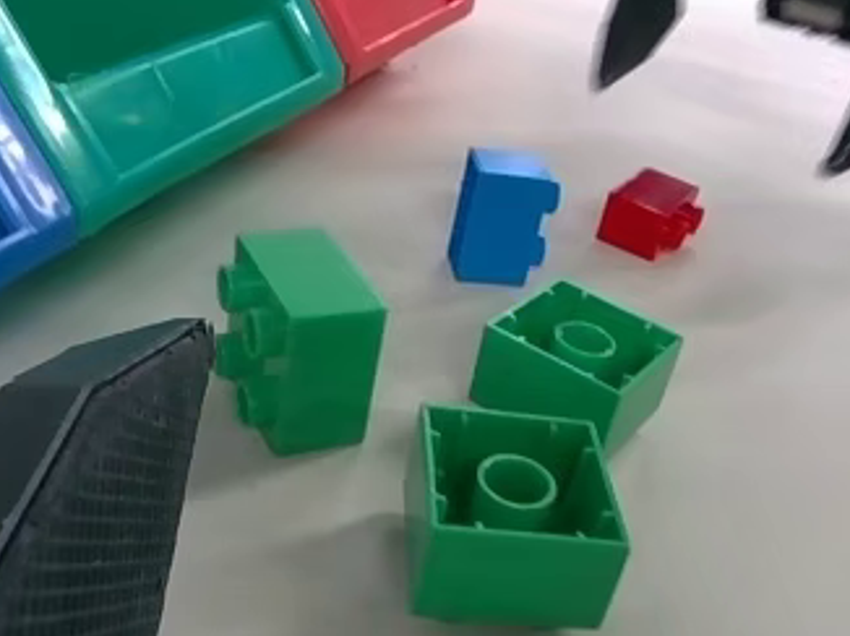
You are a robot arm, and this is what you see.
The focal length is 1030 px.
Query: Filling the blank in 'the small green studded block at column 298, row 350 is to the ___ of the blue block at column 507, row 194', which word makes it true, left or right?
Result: Left.
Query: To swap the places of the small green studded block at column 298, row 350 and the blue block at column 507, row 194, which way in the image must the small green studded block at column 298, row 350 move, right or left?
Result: Right.
